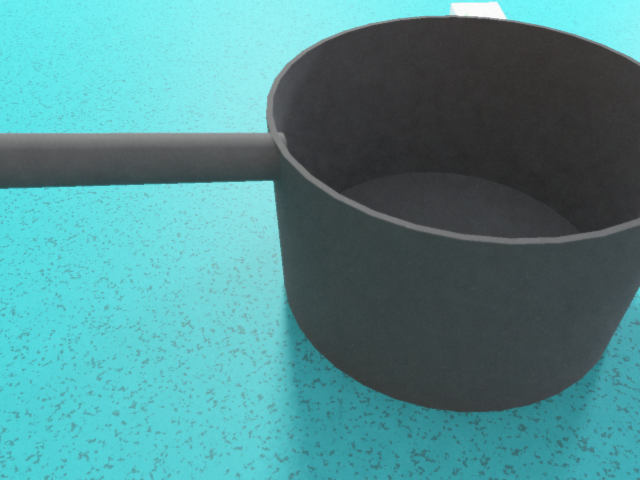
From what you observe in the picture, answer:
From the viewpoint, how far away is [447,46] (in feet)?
1.232

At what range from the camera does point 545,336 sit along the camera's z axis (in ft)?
0.856

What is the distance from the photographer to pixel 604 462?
0.280 m

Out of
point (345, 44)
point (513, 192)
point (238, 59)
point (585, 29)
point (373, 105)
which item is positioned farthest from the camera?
point (585, 29)

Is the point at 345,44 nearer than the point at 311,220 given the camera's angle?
No

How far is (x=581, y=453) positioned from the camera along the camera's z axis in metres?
0.283

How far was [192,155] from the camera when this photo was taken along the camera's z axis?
0.844ft

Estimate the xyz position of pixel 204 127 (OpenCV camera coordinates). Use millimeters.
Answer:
(-92, -90, 490)

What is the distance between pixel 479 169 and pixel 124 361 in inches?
10.35

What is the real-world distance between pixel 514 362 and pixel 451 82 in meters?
0.195

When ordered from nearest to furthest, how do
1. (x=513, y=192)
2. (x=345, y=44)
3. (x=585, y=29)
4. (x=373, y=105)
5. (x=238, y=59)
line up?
(x=345, y=44)
(x=373, y=105)
(x=513, y=192)
(x=238, y=59)
(x=585, y=29)

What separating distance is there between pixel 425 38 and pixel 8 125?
0.339 m

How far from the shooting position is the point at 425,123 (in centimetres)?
41.0

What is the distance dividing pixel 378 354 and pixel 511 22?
0.211m

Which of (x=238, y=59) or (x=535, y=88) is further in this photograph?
(x=238, y=59)

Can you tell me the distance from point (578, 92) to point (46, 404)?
0.335 m

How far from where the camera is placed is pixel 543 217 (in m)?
0.399

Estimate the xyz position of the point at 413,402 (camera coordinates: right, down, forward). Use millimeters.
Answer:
(46, 80, 302)

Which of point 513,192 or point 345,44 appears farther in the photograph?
point 513,192

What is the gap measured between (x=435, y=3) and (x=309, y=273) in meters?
0.486

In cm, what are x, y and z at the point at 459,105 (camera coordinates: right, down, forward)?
(9.1, -8.8, 40.0)

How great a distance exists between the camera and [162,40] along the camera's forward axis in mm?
607

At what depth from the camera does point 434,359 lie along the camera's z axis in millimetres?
273
